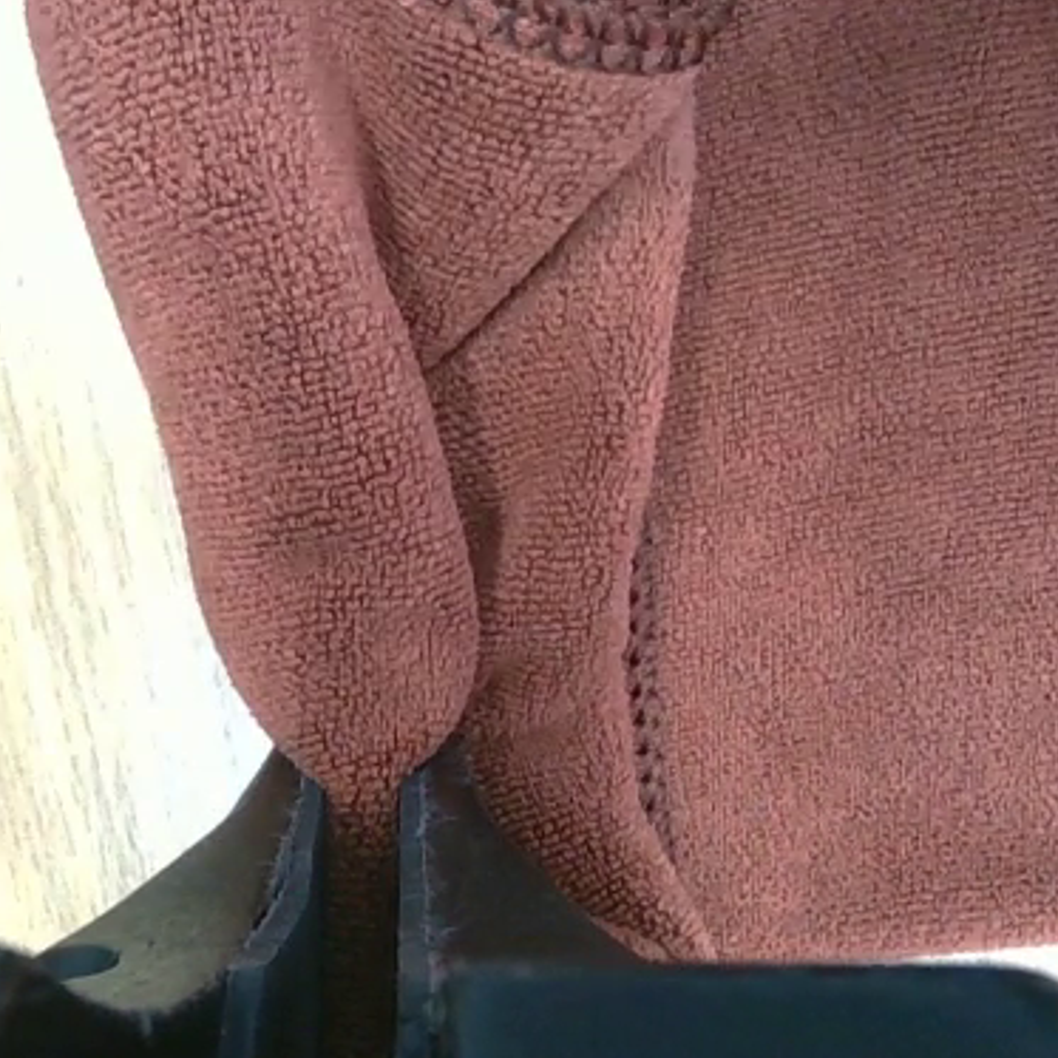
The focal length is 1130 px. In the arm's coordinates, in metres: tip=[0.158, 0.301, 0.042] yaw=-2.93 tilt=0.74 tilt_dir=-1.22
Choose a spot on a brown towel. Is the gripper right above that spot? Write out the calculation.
Brown towel: pixel (758, 404)
Where the gripper would land: (391, 720)
Offset right in the image ≈ 0.049 m
Offset up in the image ≈ 0.045 m
Image right, in the arm's axes = (cos(yaw), sin(yaw)) = (cos(-2.93), sin(-2.93)) = (-0.978, -0.210)
Image up, in the arm's axes = (-sin(yaw), cos(yaw)) = (0.210, -0.978)
Move = offset right * image right + offset up * image up = 0.049 * (-0.978, -0.210) + 0.045 * (0.210, -0.978) = (-0.038, -0.054) m
New position = tip + move = (0.158, 0.301) + (-0.038, -0.054) = (0.120, 0.247) m
Distance to move = sqrt((-0.038)^2 + (-0.054)^2) = 0.066 m
Lined up (within 0.02 m)? 0.066 >= 0.02, so no
